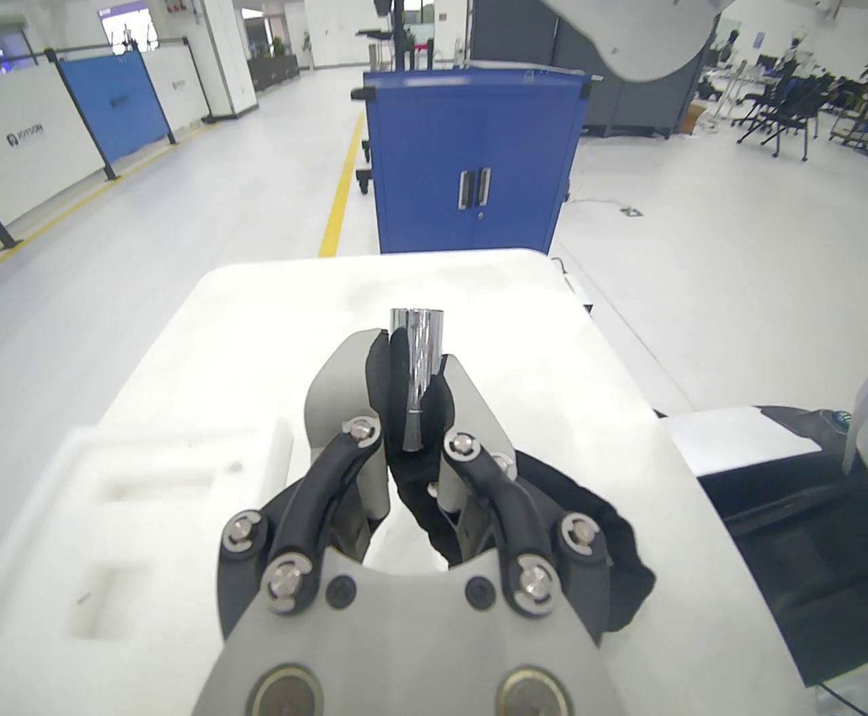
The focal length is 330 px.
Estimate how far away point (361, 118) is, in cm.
430.9
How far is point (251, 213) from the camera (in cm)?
226.9
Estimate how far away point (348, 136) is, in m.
3.711
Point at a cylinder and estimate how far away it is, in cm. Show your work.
Pixel: (414, 329)
Edges: (411, 451), (417, 308)
Size in the image = √((417 − 411)² + (451 − 308)²) = 143 px
True size ≈ 4.8 cm
Depth = focal length × true size / size in the image = 330 × 4.8 / 143 = 11.1 cm
